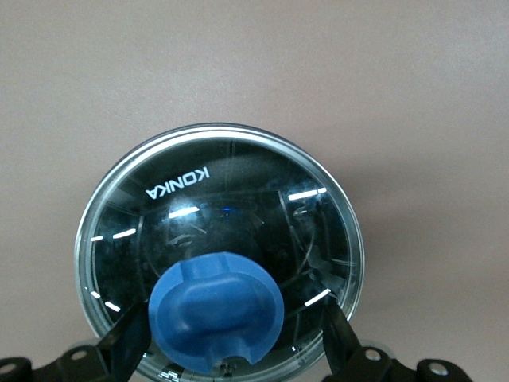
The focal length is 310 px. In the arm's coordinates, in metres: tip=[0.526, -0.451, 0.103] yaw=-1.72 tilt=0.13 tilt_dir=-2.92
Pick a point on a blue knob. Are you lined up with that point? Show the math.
Blue knob: at (217, 306)
Spot straight below the gripper: (237, 311)
Offset right in the picture ≈ -0.008 m
Offset up in the picture ≈ 0.020 m
Picture right, in the arm's axes = (cos(yaw), sin(yaw)) = (cos(-1.72), sin(-1.72)) = (-0.149, -0.989)
Picture up, in the arm's axes = (-sin(yaw), cos(yaw)) = (0.989, -0.149)
Move = offset right × picture right + offset up × picture up = -0.008 × (-0.149, -0.989) + 0.020 × (0.989, -0.149) = (0.021, 0.005) m
New position = tip + move = (0.526, -0.451) + (0.021, 0.005) = (0.547, -0.446) m
Distance to move = √(0.021² + 0.005²) = 0.022 m
Lined up (within 0.02 m)? 0.022 ≥ 0.02, so no
